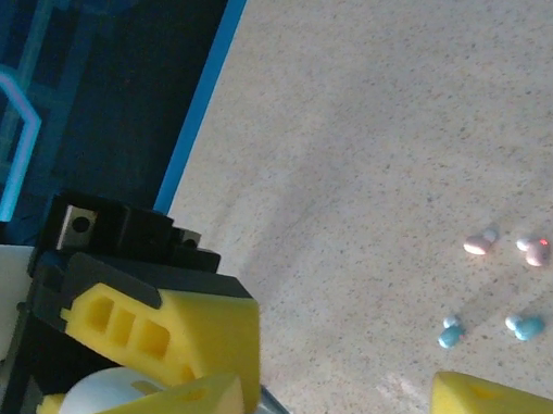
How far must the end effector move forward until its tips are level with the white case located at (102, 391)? The white case located at (102, 391) lies ahead of the gripper tips, along the gripper axis, by 1 cm.
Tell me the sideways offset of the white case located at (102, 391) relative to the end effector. The horizontal offset in the image from the tool tip to the white case located at (102, 391) is 6 cm left.
